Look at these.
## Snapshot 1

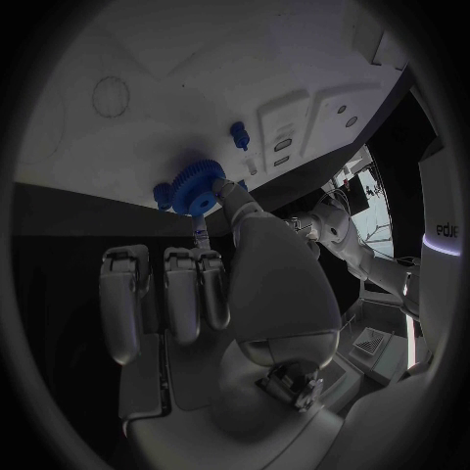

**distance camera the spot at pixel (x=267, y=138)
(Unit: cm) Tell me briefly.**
That's 12.6 centimeters.

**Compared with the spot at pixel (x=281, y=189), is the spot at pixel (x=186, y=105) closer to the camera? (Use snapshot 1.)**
Yes.

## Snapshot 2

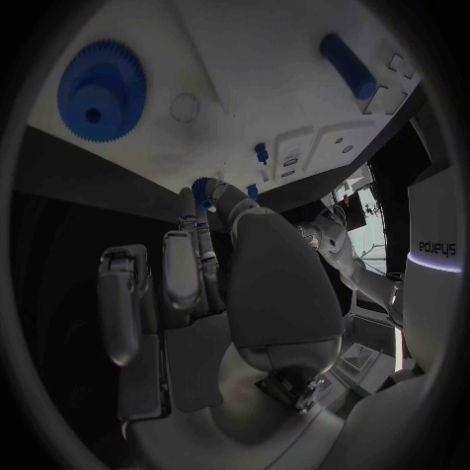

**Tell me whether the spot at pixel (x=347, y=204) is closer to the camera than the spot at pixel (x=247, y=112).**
No.

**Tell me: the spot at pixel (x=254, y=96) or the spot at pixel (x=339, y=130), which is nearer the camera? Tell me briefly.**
The closer one is the spot at pixel (x=254, y=96).

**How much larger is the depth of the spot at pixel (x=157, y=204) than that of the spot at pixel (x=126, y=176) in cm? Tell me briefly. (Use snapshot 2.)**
Depth difference is 9.5 centimeters.

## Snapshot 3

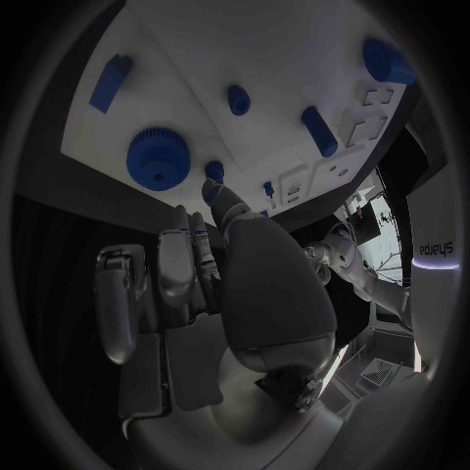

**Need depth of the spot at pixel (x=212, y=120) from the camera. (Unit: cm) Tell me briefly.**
Depth: 8.5 centimeters.

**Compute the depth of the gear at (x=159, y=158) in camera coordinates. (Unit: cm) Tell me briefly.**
Approximately 9.2 centimeters.

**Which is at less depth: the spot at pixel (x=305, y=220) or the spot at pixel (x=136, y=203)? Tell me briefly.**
The spot at pixel (x=136, y=203), by the look of it.

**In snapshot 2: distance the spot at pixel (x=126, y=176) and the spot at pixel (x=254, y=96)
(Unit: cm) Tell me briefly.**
About 15.8 centimeters apart.

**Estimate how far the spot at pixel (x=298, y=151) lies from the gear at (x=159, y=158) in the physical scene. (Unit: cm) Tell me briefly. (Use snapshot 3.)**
Roughly 17.1 centimeters.

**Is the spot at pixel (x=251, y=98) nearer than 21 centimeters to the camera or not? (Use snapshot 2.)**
Yes.

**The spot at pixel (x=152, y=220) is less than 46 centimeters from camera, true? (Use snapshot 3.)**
Yes.

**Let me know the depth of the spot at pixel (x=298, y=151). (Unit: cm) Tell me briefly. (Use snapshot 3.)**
I'd say 15.4 centimeters.

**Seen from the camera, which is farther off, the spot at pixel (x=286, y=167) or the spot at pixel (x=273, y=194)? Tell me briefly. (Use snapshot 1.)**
My answer is the spot at pixel (x=273, y=194).

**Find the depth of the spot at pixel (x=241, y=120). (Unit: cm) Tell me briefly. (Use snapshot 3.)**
I'd say 9.2 centimeters.

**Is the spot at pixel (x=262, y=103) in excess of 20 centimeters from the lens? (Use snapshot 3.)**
No.

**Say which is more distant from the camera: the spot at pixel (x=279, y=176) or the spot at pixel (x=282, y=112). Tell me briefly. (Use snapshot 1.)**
The spot at pixel (x=279, y=176) is farther.

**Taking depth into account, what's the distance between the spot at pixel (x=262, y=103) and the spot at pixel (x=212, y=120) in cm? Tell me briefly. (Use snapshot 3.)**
About 3.9 centimeters.

